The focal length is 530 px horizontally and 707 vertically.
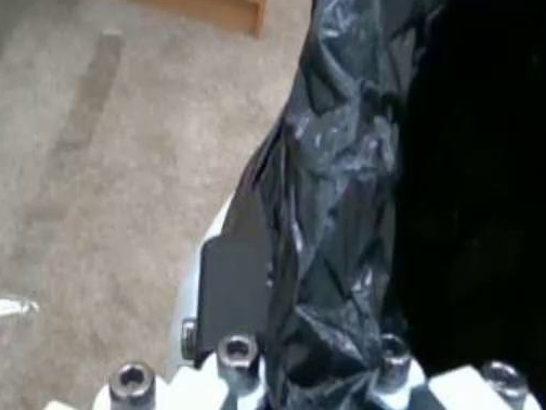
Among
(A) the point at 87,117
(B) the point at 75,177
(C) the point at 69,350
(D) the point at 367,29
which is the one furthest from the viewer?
(A) the point at 87,117

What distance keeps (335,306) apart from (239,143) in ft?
2.527

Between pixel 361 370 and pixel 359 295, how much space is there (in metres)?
0.011

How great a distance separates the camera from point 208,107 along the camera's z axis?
89.9 centimetres

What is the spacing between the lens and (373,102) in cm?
11.1

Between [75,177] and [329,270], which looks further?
[75,177]

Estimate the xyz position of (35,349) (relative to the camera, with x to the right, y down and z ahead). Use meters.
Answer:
(-0.251, 0.114, 0.536)

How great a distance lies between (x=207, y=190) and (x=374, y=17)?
0.664 meters

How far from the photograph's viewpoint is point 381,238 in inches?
4.08

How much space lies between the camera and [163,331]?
0.594 meters

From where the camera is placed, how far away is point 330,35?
11.3cm

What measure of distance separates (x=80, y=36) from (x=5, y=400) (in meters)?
0.591

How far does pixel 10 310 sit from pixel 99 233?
0.136 m

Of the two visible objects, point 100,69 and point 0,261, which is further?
point 100,69

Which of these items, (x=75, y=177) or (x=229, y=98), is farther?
(x=229, y=98)

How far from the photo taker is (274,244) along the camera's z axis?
0.356 feet

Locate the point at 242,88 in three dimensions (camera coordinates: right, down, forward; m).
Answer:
(-0.058, -0.159, 0.965)

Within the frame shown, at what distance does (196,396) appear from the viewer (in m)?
0.085

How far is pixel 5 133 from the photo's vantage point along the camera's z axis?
73.0 centimetres

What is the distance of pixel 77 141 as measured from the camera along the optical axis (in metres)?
0.760

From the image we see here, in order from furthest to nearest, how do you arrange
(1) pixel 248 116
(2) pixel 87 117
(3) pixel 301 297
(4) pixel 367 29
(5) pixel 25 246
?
1. (1) pixel 248 116
2. (2) pixel 87 117
3. (5) pixel 25 246
4. (4) pixel 367 29
5. (3) pixel 301 297

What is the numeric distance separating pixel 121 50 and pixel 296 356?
0.928 metres

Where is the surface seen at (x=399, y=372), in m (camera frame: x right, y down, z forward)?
(0.022, 0.022, 0.095)
